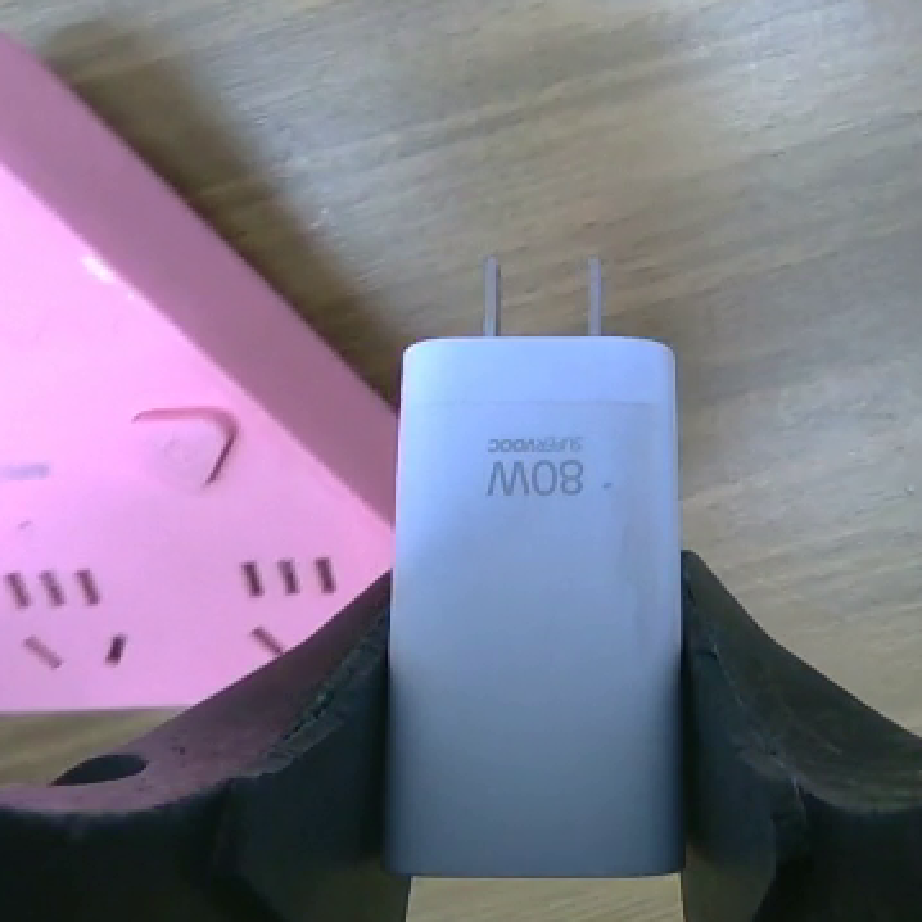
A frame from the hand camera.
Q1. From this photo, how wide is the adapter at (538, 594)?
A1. 2.9 cm

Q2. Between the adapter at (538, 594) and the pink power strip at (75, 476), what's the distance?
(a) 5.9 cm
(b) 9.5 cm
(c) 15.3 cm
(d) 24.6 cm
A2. b

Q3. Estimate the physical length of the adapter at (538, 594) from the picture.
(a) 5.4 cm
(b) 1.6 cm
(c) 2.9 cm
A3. a

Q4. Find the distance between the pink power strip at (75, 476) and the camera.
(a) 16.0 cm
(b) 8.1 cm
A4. a

